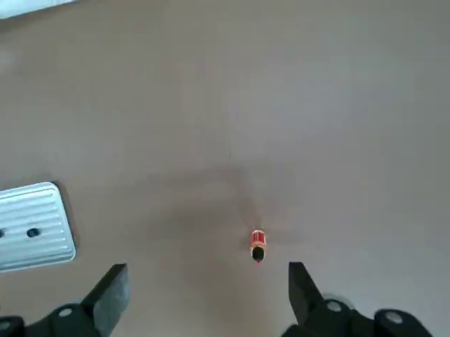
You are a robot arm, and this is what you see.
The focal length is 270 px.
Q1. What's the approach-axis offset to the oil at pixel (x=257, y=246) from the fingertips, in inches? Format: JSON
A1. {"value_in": 13.8}

